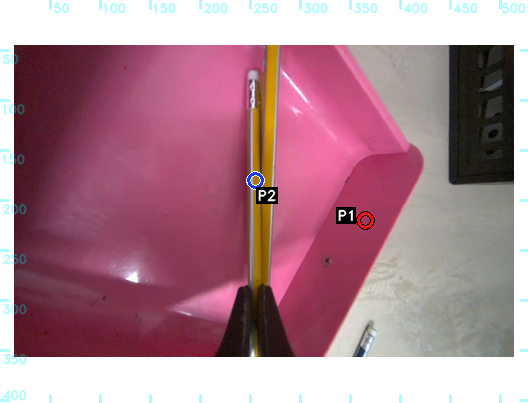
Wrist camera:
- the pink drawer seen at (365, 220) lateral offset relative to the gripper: 66 mm right
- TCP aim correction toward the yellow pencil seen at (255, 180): 1 mm left, then 56 mm up
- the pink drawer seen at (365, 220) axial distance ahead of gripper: 27 mm
